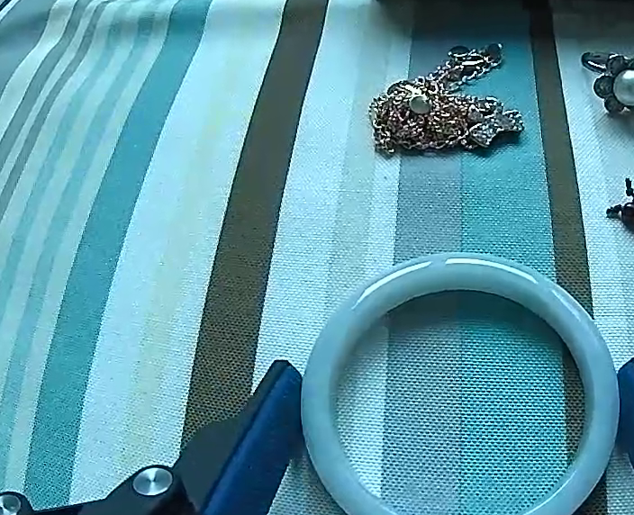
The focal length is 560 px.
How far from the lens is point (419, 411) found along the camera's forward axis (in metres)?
0.120

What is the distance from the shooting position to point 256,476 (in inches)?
3.70

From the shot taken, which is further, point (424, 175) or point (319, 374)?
point (424, 175)

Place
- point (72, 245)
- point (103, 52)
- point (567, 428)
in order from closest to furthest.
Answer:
point (567, 428)
point (72, 245)
point (103, 52)

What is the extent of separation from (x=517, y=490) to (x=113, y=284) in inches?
4.76

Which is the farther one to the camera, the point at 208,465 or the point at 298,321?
the point at 298,321

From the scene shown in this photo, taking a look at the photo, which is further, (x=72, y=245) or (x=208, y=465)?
(x=72, y=245)

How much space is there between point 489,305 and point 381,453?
4.4cm

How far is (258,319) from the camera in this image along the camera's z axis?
0.140m

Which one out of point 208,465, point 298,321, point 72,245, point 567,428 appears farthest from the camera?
point 72,245

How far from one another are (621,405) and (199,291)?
108 millimetres

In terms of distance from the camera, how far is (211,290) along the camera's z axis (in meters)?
0.147

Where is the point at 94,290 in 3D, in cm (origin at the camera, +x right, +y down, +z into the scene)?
(-6.7, 1.0, 15.6)

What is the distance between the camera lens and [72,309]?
0.508 ft

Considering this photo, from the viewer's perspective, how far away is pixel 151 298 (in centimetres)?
15.0

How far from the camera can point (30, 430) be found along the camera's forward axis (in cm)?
14.0

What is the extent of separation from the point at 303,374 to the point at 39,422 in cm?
8.1

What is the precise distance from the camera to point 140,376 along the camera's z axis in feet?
0.459

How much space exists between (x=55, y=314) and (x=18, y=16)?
198 mm

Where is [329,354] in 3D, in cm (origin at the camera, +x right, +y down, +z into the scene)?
(0.2, 2.2, 12.4)

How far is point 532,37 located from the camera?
0.547 ft

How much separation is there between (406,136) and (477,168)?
2.2 centimetres

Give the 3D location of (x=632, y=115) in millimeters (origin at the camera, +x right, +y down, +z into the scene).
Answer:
(94, -43, 143)
